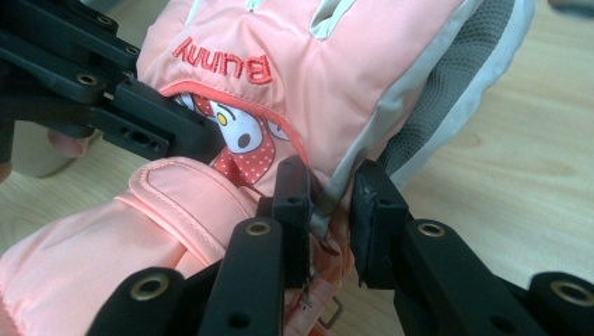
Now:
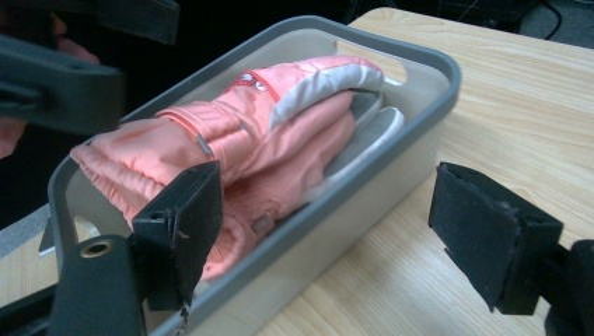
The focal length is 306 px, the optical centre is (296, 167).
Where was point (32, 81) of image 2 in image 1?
moved
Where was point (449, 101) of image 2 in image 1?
out of view
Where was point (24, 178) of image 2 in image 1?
out of view
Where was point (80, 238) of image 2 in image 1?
out of view
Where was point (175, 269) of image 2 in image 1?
on the gripper
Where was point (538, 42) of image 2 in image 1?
out of view
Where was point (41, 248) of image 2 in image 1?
out of view
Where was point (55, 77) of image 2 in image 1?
moved
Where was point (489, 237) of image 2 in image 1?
on the gripper
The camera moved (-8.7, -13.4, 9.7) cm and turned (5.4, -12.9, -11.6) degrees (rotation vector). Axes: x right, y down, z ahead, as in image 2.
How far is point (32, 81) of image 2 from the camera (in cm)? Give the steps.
Match in image 1: it moved, so can't triangulate
Depth by eye ≈ 8.5 cm
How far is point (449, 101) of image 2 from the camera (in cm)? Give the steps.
Match in image 1: out of view, so can't triangulate
Depth by eye ≈ 18.0 cm
